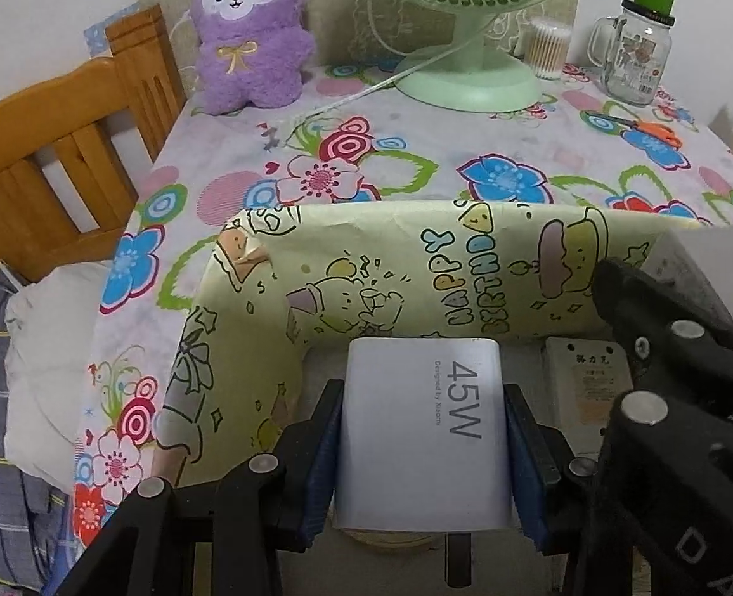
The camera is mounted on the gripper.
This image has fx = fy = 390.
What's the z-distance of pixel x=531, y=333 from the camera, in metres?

0.173 metres from the camera.

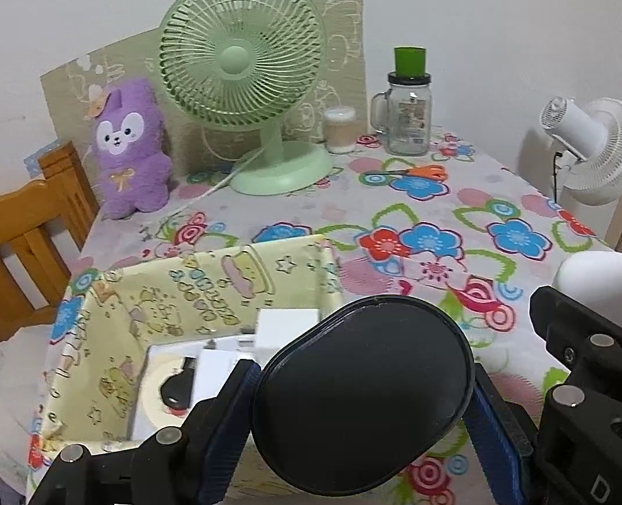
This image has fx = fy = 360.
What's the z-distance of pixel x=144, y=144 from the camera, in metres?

0.503 metres from the camera.

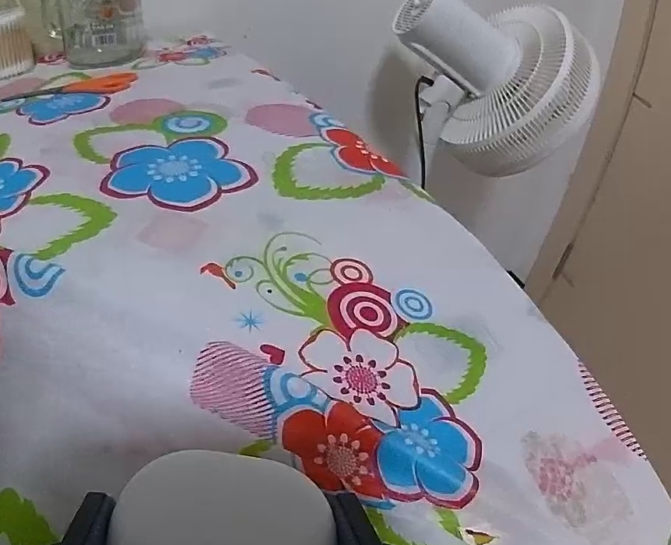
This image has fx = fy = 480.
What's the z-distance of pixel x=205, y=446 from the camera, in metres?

0.125 metres from the camera.

